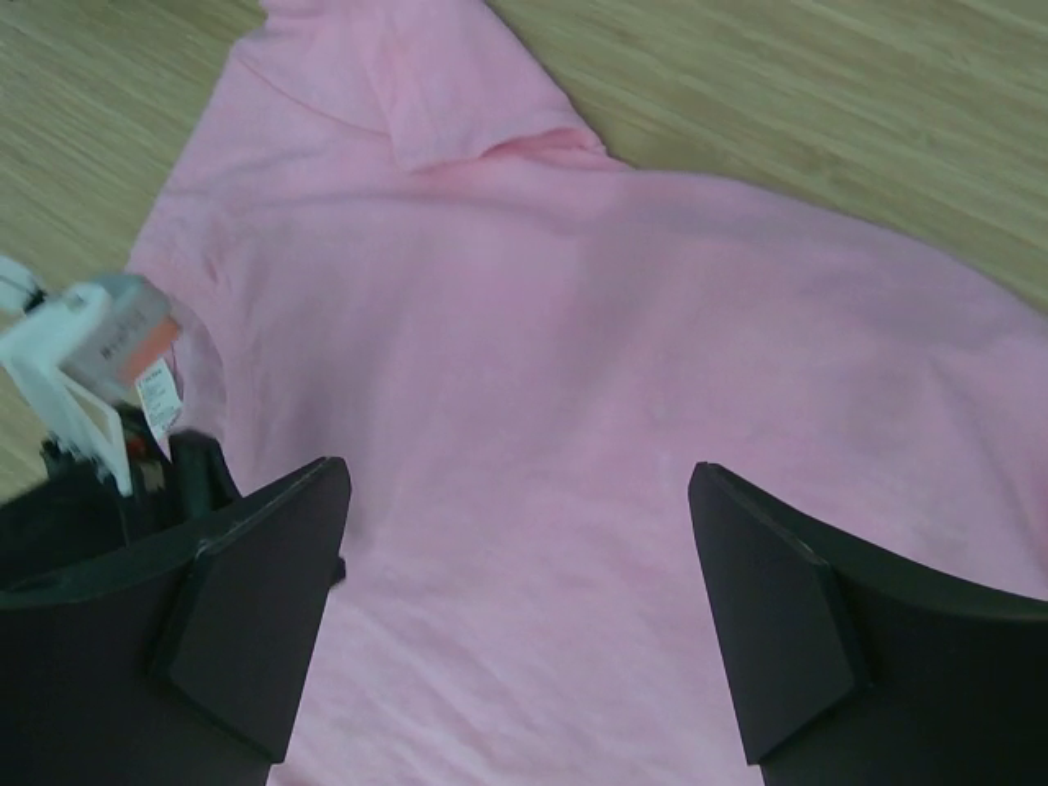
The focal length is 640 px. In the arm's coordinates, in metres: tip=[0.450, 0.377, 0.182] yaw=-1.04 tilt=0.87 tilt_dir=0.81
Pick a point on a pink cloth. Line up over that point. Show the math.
Pink cloth: at (446, 298)
Spot straight below the gripper: (624, 414)
Error right in the picture ≈ -0.089 m
Error up in the picture ≈ 0.056 m
Picture right, in the arm's axes = (cos(yaw), sin(yaw)) = (cos(-1.04), sin(-1.04)) = (0.506, -0.862)
Picture up, in the arm's axes = (-sin(yaw), cos(yaw)) = (0.862, 0.506)
Move = error right × picture right + error up × picture up = -0.089 × (0.506, -0.862) + 0.056 × (0.862, 0.506) = (0.003, 0.105) m
Goal = tip + move = (0.450, 0.377) + (0.003, 0.105) = (0.453, 0.482) m
Length of the move = √(0.003² + 0.105²) = 0.105 m
Already lined up (within 0.02 m)? 0.105 ≥ 0.02, so no
